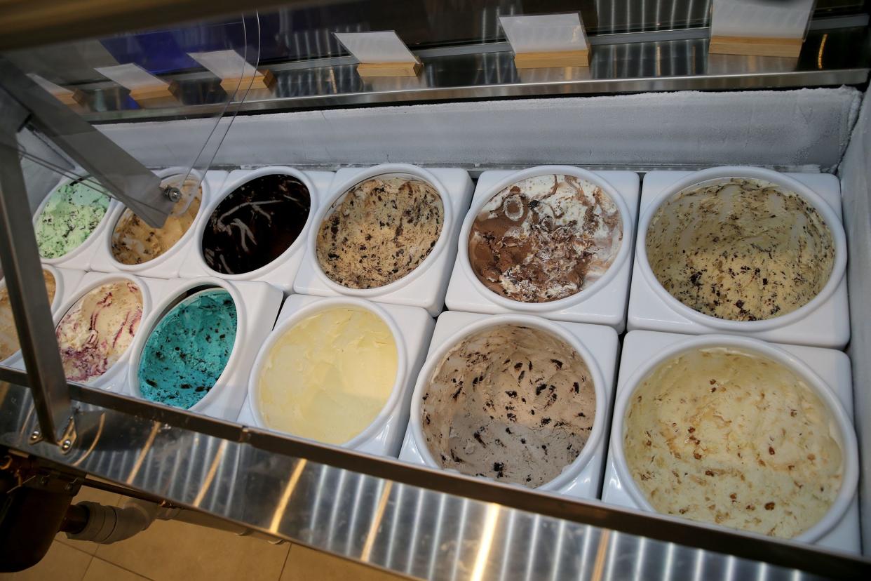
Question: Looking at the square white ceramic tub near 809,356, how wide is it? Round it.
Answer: 25 cm

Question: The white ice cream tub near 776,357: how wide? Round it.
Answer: 23 cm

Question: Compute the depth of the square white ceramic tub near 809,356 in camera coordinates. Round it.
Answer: 77 cm

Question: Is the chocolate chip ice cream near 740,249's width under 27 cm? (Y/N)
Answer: Y

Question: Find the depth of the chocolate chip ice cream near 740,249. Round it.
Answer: 97 cm

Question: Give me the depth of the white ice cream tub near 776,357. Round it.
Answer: 77 cm

